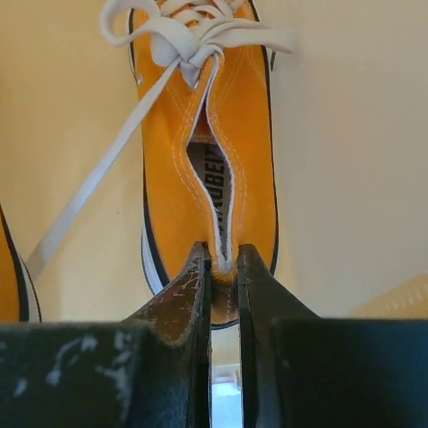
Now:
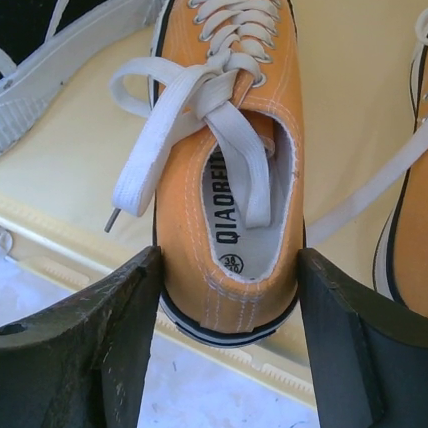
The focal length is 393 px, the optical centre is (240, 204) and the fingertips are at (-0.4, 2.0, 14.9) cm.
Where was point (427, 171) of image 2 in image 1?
[159, 160]
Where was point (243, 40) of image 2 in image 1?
out of view
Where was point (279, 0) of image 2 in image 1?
out of view
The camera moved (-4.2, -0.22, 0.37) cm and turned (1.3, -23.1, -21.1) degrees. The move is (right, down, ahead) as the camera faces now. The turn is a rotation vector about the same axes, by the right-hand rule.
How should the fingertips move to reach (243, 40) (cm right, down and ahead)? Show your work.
Same point in image 1: out of view, so can't triangulate
Depth ≈ 18.1 cm
Right of the camera = (x - centre x) * depth / focal length = (243 - 240) * 18.1 / 393 = 0.1 cm
Down from the camera = (y - centre y) * depth / focal length = (40 - 204) * 18.1 / 393 = -7.6 cm
From the fingertips = (right, down, depth) - fingertips = (0.1, -7.6, 18.1) - (-0.4, 2.0, 14.9) = (0.5, -9.6, 3.2) cm
Between the fingers? no
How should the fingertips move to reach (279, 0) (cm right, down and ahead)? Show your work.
Same point in image 1: out of view, so can't triangulate
Depth ≈ 20.6 cm
Right of the camera = (x - centre x) * depth / focal length = (279 - 240) * 20.6 / 393 = 2.0 cm
Down from the camera = (y - centre y) * depth / focal length = (0 - 204) * 20.6 / 393 = -10.7 cm
From the fingertips = (right, down, depth) - fingertips = (2.0, -10.7, 20.6) - (-0.4, 2.0, 14.9) = (2.4, -12.7, 5.7) cm
Between the fingers? no
